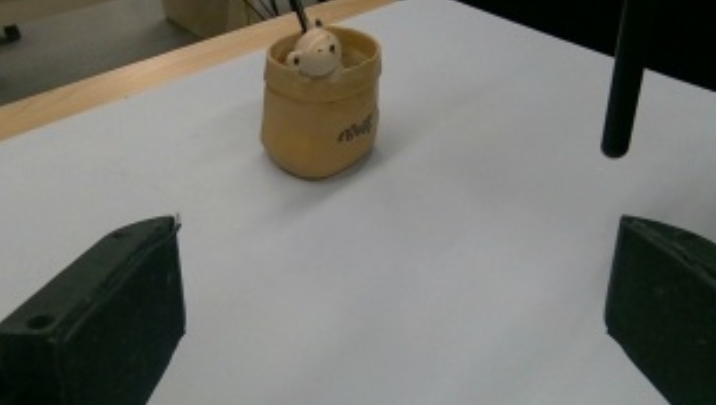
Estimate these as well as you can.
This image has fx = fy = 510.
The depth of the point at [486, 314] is 0.27 meters.
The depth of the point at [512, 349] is 0.26 meters.
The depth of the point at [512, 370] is 0.25 meters.
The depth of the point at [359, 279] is 0.29 meters.
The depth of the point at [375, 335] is 0.26 meters.
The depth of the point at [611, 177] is 0.37 meters.
